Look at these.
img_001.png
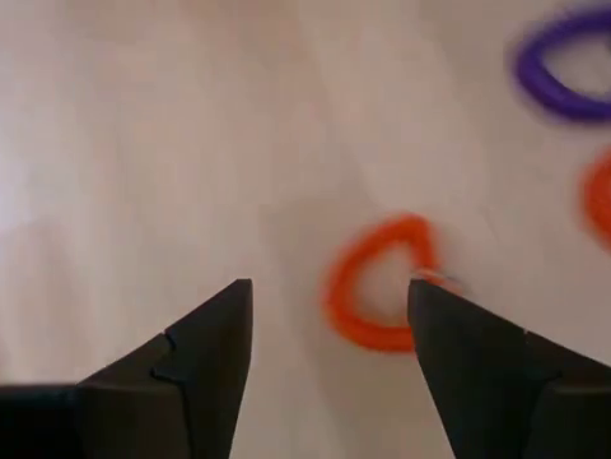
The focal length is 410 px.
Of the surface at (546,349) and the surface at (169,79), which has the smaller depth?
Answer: surface at (546,349)
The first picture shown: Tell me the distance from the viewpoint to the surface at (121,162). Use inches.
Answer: 8
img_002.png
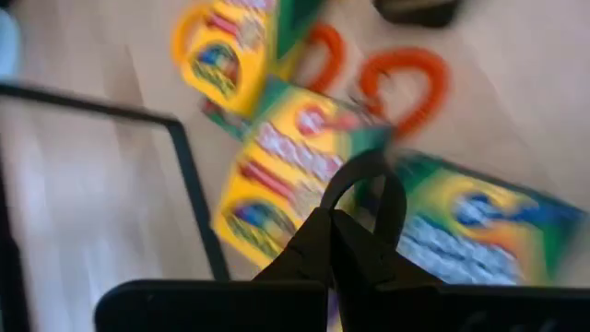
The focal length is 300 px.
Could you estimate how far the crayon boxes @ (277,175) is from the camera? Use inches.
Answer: 6
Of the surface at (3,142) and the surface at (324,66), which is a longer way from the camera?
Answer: surface at (3,142)
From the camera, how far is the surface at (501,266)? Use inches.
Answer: 5
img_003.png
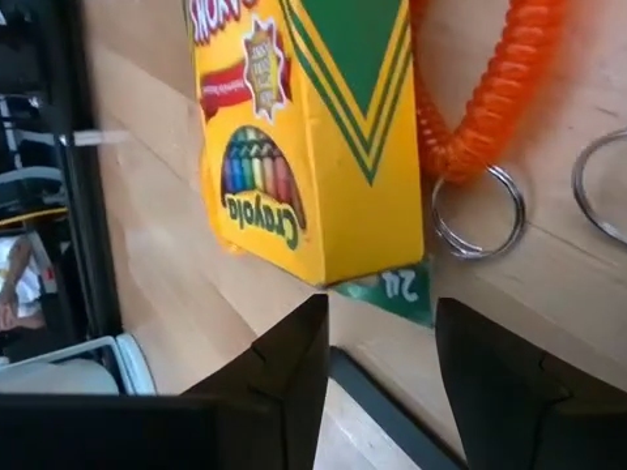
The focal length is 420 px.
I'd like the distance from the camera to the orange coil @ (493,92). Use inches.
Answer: 3
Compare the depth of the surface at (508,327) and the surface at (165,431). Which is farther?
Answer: surface at (508,327)
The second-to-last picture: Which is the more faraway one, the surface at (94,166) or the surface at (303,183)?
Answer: surface at (94,166)
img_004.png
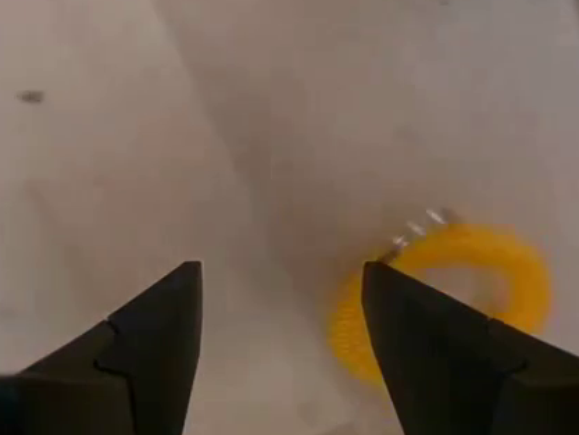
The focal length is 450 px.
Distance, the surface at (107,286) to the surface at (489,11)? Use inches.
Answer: 5
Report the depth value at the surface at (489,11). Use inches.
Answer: 5
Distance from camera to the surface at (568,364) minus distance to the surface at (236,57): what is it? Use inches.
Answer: -2
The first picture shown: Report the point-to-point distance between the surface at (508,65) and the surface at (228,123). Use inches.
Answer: 5
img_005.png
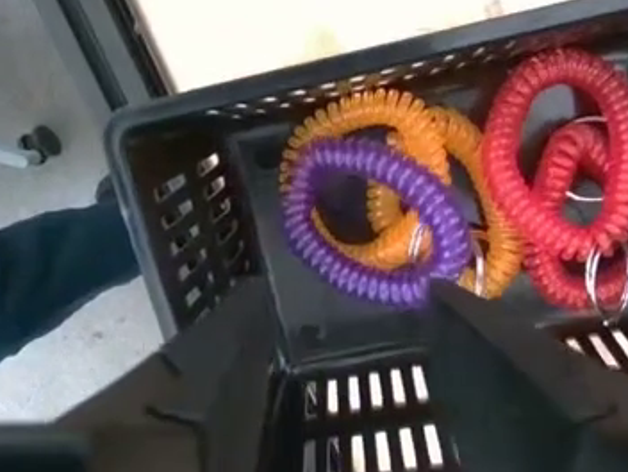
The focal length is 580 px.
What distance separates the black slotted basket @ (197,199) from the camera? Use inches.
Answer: 6
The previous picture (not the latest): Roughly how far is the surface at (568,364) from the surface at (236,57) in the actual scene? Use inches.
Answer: 4
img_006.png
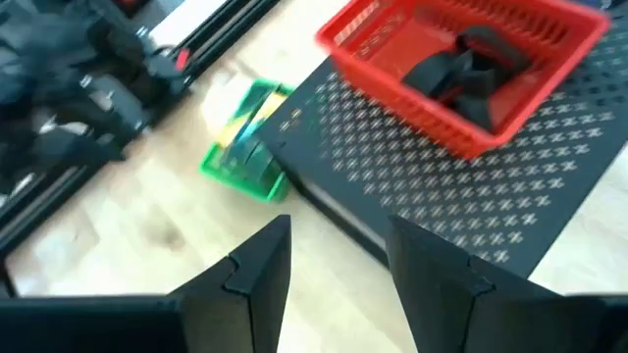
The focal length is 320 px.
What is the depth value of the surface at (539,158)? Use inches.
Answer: 9
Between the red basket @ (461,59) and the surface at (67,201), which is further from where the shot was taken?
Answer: surface at (67,201)
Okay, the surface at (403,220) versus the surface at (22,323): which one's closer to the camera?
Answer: surface at (22,323)
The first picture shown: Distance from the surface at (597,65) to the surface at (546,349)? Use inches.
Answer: 6
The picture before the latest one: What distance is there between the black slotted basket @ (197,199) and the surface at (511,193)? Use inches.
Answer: 3
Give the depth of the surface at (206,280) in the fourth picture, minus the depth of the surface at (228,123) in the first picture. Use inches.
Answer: -2
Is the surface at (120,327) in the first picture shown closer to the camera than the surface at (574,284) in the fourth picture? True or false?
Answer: false
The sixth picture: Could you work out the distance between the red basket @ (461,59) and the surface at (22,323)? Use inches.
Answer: 10
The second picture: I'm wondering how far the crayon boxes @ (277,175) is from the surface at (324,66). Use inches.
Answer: 3
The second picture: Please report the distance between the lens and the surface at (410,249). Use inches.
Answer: 5
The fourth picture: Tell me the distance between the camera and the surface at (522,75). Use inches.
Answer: 5
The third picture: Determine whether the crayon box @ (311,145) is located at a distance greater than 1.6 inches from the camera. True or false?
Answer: true
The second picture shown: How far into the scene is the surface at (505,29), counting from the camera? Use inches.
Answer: 6
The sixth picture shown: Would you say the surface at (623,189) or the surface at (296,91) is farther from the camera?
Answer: surface at (623,189)
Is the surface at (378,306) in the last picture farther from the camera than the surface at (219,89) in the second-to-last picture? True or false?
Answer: true
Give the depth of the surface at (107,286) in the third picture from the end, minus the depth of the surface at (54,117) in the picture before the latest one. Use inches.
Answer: -33
